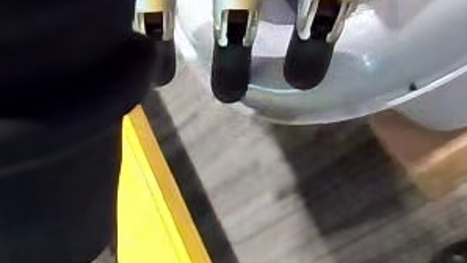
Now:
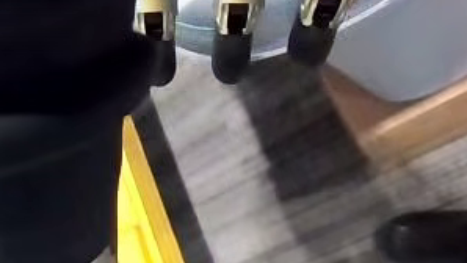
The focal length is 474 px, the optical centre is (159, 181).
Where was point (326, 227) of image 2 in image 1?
[374, 261]
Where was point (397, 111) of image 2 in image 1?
[447, 141]
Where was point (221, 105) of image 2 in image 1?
[253, 143]
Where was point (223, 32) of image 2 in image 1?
moved
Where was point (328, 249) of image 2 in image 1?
out of view
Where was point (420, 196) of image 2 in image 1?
out of view
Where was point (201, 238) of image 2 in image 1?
out of view
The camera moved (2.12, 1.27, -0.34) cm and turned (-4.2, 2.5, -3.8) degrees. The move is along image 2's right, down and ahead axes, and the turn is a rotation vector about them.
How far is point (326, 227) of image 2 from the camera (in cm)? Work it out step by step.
Match in image 1: (374, 261)
Lens distortion: small
Without the rotation = (374, 261) rotated by (4.2, -2.5, 3.8) degrees = (343, 237)
Parallax in x = 343 - 326 = 17 px
Pixels from centre = 343 - 159 = 184 px
Depth = (focal length × move right - pixels from centre × move ahead) / parallax = (474 × 2.12 - 184 × (-0.34)) / 17 = (1004.88 - (-62.56)) / 17 = 1067.44 / 17 = 62.8 cm
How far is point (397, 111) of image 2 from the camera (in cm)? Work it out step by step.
Match in image 1: (447, 141)
Lens distortion: small
Without the rotation = (447, 141) rotated by (4.2, -2.5, 3.8) degrees = (424, 125)
Parallax in x = 424 - 397 = 27 px
Pixels from centre = 424 - 159 = 265 px
Depth = (focal length × move right - pixels from centre × move ahead) / parallax = (474 × 2.12 - 265 × (-0.34)) / 27 = (1004.88 - (-90.1)) / 27 = 1094.98 / 27 = 40.6 cm
